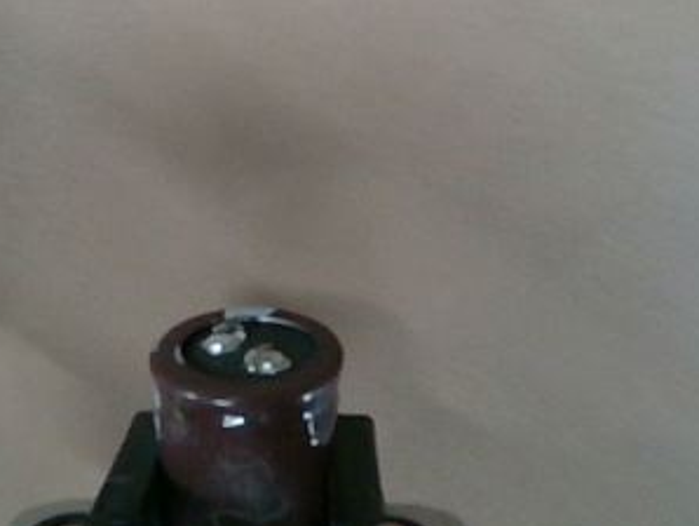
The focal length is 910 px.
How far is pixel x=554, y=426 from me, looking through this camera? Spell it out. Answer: Nineteen centimetres
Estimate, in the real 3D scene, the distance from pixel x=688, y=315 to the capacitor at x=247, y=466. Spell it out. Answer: Nine centimetres
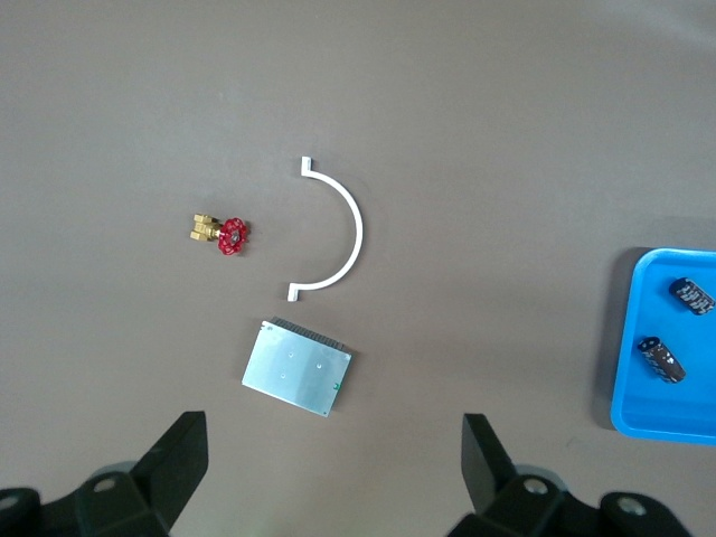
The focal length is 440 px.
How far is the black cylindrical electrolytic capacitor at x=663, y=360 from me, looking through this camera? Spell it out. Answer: Fifty-seven centimetres
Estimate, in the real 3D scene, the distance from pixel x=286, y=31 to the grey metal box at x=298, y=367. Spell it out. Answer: Forty-five centimetres
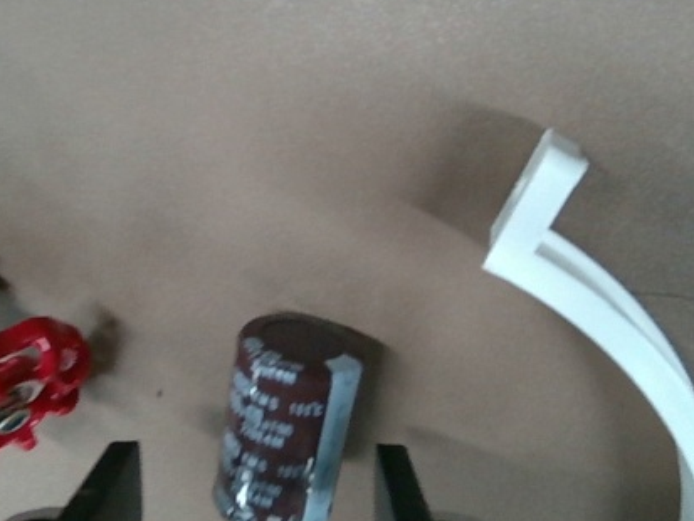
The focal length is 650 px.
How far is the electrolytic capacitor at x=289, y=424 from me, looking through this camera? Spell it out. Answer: Fourteen centimetres
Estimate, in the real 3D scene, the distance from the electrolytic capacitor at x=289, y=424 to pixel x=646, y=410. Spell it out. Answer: Eight centimetres
